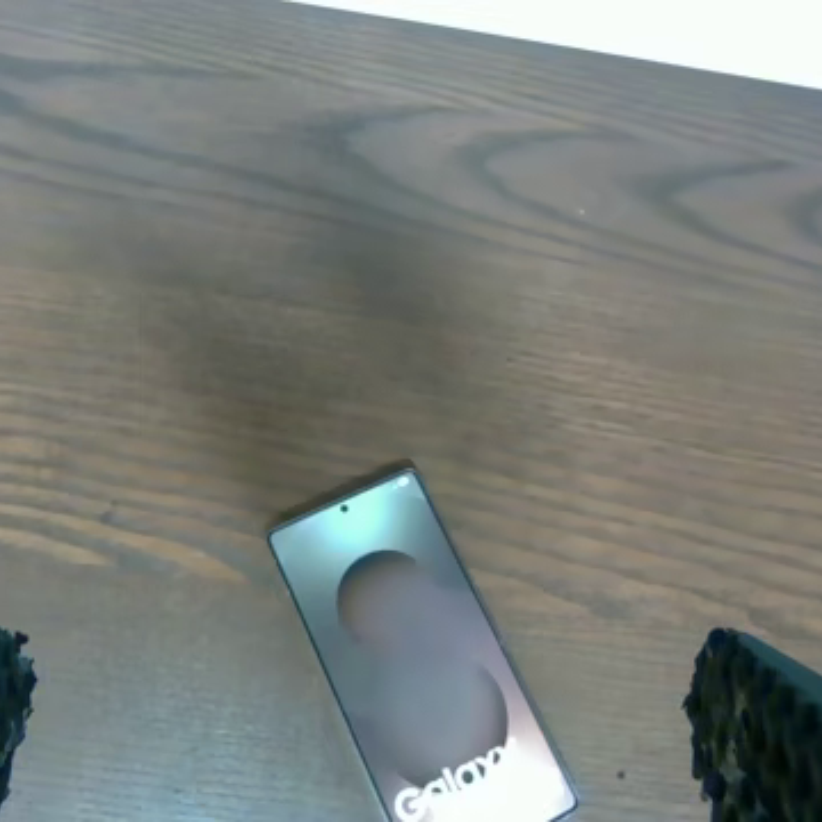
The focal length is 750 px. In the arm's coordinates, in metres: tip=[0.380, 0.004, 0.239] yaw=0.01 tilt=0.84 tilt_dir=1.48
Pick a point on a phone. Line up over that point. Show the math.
Phone: at (460, 756)
Going straight down, the gripper lands at: (296, 696)
Offset right in the image ≈ 0.071 m
Offset up in the image ≈ -0.024 m
Image right, in the arm's axes = (cos(yaw), sin(yaw)) = (cos(0.01), sin(0.01)) = (1.000, 0.010)
Image up, in the arm's axes = (-sin(yaw), cos(yaw)) = (-0.010, 1.000)
Move = offset right · image right + offset up · image up = 0.071 · (1.000, 0.010) + (-0.024) · (-0.010, 1.000) = (0.071, -0.023) m
New position = tip + move = (0.380, 0.004) + (0.071, -0.023) = (0.451, -0.019) m
Length of the move = √(0.071² + (-0.023)²) = 0.075 m
Lined up already (within 0.02 m)? 0.075 ≥ 0.02, so no
